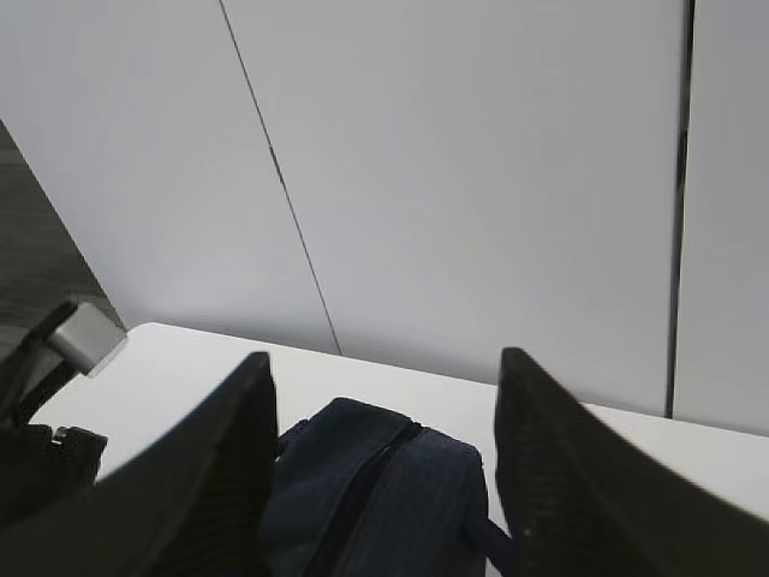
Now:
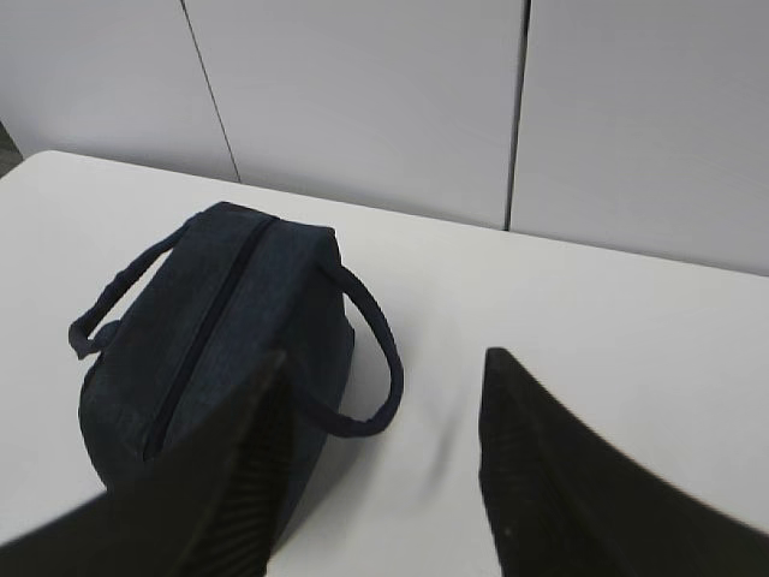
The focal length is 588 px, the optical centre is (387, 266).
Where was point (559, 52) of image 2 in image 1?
[735, 211]
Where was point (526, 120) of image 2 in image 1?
[692, 290]
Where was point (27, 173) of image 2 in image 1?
[126, 349]
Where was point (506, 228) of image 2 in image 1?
[668, 415]
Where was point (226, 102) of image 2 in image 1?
[327, 274]
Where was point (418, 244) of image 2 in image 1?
hidden
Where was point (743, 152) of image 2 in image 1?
out of view
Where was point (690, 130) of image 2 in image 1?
out of view
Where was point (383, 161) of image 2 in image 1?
[504, 333]
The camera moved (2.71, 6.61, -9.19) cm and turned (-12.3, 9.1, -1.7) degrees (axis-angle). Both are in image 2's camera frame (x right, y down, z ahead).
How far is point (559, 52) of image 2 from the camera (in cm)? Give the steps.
Same point in image 1: (735, 211)
Lens distortion: small
Corrected for the turn = (735, 211) rotated by (12.3, -9.1, 1.7) degrees = (633, 97)
Parallax in x = 633 - 559 = 74 px
Pixels from centre = 633 - 387 = 246 px
Depth = (focal length * move right - pixels from centre * move ahead) / parallax = (588 * 2.71 - 246 * (-9.19)) / 74 = (1593.48 - (-2260.74)) / 74 = 3854.22 / 74 = 52.1 cm
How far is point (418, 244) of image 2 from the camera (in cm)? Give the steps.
Same point in image 1: hidden, so can't triangulate
Depth by eye ≈ 70.9 cm
